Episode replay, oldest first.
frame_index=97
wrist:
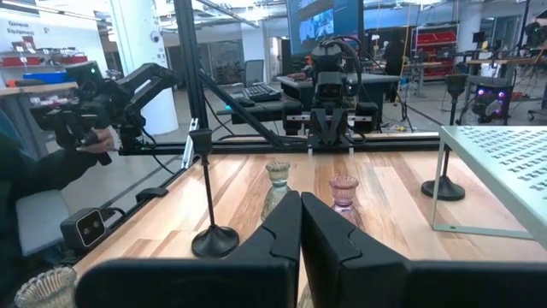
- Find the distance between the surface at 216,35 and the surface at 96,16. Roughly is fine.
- 1595 mm
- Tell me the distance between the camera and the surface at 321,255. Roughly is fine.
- 72 mm
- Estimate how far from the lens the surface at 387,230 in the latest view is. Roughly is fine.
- 411 mm
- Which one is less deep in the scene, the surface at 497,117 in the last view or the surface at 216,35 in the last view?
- the surface at 497,117 in the last view
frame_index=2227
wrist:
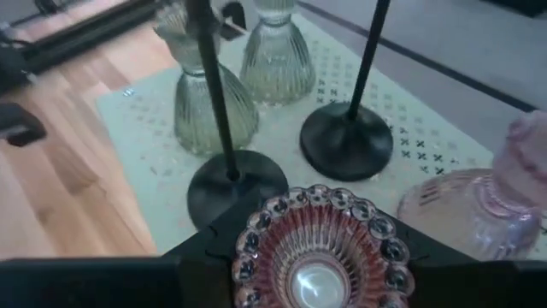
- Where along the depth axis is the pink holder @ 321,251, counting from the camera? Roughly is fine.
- 72 mm
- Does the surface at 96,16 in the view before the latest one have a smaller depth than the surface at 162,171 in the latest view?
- no
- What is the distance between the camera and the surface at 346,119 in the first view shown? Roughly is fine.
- 569 mm
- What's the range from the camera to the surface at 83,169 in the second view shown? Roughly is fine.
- 389 mm
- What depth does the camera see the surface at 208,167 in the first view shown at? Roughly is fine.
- 707 mm
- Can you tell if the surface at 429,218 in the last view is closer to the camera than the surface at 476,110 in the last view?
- yes
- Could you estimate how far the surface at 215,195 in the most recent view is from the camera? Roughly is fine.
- 172 mm
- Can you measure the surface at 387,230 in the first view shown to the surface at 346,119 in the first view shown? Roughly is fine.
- 243 mm
